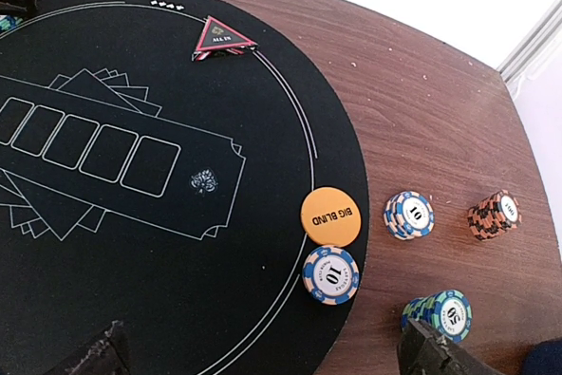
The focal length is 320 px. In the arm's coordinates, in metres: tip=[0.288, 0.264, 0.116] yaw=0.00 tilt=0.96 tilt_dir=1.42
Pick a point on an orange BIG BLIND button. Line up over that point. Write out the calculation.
Orange BIG BLIND button: at (330, 216)
Going straight down, the gripper lands at: (234, 346)
Gap right in the image ~ 0.070 m
Gap up in the image ~ 0.092 m
Image right, in the arm's axes = (cos(yaw), sin(yaw)) = (cos(0.00), sin(0.00)) = (1.000, 0.000)
Image up, in the arm's axes = (-sin(yaw), cos(yaw)) = (0.000, 1.000)
Move = gap right * image right + gap up * image up = 0.070 * (1.000, 0.000) + 0.092 * (0.000, 1.000) = (0.070, 0.092) m
Goal = tip + move = (0.288, 0.264) + (0.070, 0.092) = (0.358, 0.356) m
Distance to move = sqrt(0.070**2 + 0.092**2) = 0.116 m
Lined up already (within 0.02 m)? 0.116 >= 0.02, so no
